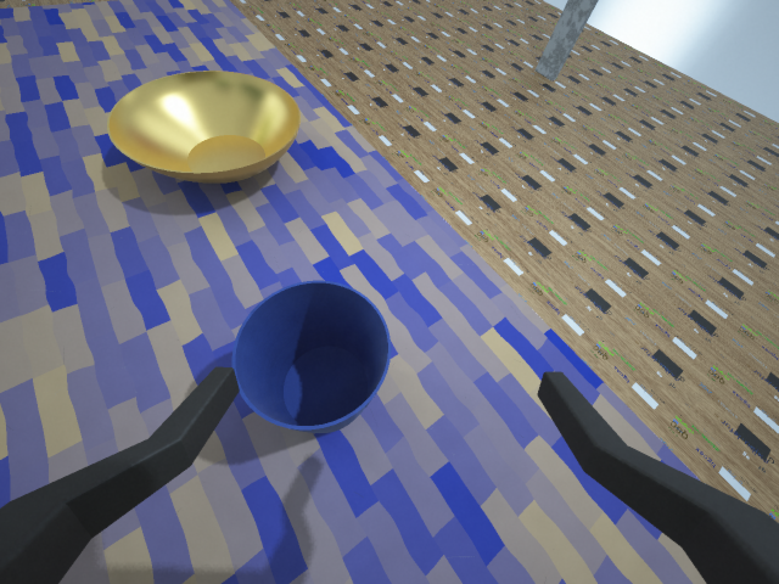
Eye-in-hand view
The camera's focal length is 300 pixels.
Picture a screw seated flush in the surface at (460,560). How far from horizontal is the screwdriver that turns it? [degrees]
90
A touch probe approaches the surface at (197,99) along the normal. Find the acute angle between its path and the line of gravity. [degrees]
47
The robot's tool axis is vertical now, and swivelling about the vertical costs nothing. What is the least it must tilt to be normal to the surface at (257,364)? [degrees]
86
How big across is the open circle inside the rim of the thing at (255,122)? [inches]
6.4
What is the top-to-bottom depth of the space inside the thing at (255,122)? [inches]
1.8
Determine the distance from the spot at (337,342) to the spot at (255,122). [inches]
11.1
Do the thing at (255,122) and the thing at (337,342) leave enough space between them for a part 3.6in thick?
Yes
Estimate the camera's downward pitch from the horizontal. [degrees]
59
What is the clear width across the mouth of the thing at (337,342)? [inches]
2.8
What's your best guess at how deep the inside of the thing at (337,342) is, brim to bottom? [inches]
3.3
